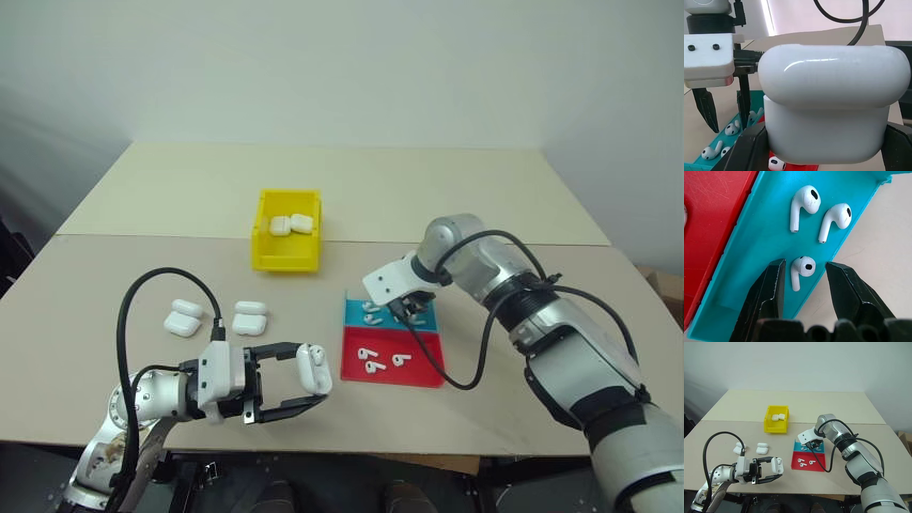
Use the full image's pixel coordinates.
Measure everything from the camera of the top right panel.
Input: For a 2 cm opening, is the white case at (833, 107) narrow enough? (Y/N)
Output: N
Input: In this picture, how far from the camera is the white case at (833, 107)? A rough figure will do.
Output: approximately 7 cm
